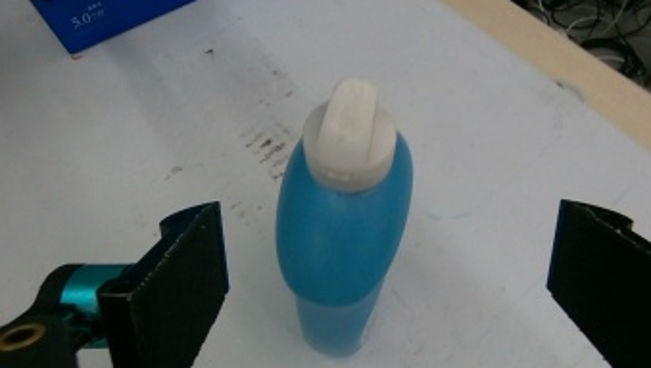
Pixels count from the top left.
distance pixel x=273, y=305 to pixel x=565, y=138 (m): 0.296
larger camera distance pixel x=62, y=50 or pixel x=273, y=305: pixel x=62, y=50
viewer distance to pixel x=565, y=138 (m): 0.372
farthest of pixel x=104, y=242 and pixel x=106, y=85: pixel x=106, y=85
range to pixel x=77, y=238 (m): 0.337
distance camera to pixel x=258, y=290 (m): 0.310
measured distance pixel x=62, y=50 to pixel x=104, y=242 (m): 0.239
